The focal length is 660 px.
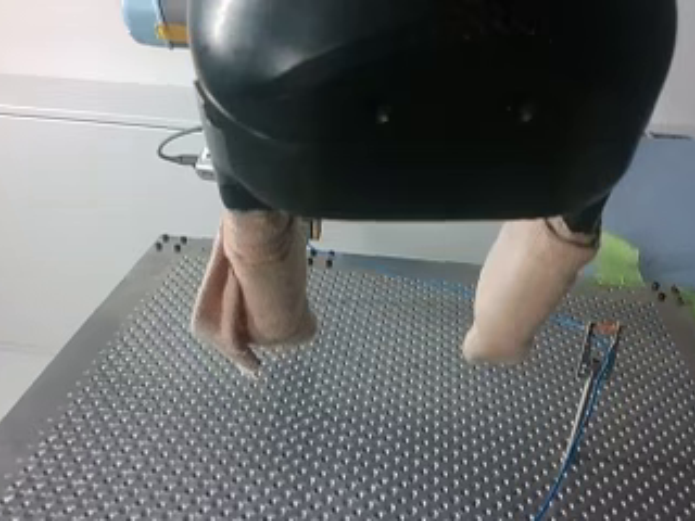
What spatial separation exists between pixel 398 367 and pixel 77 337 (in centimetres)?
40.1

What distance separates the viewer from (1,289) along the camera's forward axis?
1760mm

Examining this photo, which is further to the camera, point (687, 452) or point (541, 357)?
point (541, 357)

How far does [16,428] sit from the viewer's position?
2.240ft

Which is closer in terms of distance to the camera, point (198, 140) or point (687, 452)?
point (687, 452)

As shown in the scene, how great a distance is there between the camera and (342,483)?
0.635 metres

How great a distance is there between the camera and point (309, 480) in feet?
2.086

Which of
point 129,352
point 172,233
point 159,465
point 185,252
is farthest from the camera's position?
point 172,233

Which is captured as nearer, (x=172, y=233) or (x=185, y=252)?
(x=185, y=252)

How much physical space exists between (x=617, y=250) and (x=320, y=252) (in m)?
0.471

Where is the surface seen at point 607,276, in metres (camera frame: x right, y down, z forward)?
(0.404, 0.026, 1.024)

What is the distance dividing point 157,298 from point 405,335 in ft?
1.129

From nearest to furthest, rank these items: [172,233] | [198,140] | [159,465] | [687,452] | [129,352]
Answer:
[159,465]
[687,452]
[129,352]
[198,140]
[172,233]

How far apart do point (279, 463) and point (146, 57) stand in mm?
1265

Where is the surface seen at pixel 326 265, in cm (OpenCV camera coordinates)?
(-3.2, 0.8, 101.7)

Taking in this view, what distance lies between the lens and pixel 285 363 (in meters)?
0.797

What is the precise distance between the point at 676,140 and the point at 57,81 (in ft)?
4.760

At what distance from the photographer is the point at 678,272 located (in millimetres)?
1063

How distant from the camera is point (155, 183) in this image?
1540 mm

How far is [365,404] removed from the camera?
737 millimetres

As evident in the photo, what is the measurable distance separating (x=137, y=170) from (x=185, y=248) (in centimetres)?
56.9

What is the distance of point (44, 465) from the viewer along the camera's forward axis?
2.103 ft

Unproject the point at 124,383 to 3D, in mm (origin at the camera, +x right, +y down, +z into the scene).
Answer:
(-253, 140, 752)
